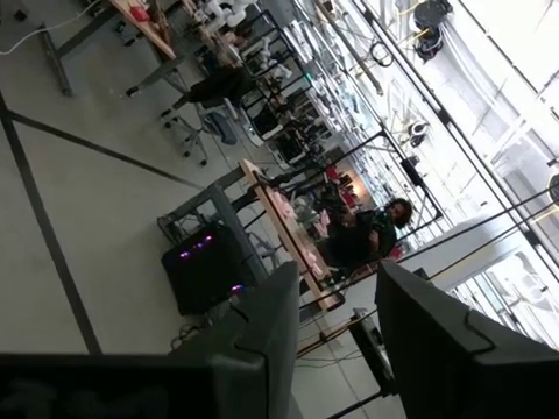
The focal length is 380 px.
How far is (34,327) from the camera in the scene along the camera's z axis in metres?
1.56

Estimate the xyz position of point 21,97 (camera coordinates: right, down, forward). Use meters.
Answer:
(-1.516, -0.662, 2.286)

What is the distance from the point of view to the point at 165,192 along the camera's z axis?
3218 mm

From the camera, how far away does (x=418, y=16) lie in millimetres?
3600

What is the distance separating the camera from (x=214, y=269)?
8.176ft

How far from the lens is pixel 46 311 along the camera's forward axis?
165.1 cm

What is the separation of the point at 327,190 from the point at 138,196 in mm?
1490

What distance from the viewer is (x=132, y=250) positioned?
2391 millimetres

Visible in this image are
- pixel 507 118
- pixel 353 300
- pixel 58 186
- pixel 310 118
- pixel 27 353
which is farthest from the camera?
pixel 310 118

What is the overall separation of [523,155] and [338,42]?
2422 mm

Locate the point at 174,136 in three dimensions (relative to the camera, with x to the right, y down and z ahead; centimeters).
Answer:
(-110.5, -76.7, 403.7)

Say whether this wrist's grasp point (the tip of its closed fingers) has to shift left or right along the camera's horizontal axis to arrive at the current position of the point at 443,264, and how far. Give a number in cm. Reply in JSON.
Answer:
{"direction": "right", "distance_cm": 137.3}

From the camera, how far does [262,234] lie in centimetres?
358.4

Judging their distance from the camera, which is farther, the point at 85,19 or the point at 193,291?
the point at 85,19

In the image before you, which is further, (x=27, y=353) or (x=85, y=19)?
(x=85, y=19)

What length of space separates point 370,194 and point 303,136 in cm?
112.5

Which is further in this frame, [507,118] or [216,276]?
[507,118]

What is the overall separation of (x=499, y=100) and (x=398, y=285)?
13.552ft

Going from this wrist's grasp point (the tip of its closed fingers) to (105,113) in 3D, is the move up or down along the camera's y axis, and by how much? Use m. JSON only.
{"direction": "up", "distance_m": 0.780}

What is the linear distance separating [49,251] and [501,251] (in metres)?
3.56

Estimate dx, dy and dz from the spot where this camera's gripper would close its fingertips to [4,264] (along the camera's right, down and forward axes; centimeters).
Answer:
(-115.3, 21.0, 149.7)

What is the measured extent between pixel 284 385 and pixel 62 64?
129.60 inches

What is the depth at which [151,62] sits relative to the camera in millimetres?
4552

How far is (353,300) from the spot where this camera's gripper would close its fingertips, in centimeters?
287.1

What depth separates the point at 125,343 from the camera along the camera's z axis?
1931 millimetres

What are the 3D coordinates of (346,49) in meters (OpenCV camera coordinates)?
(0.802, -1.907, 4.447)

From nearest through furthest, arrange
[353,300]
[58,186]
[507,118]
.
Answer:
[58,186]
[353,300]
[507,118]
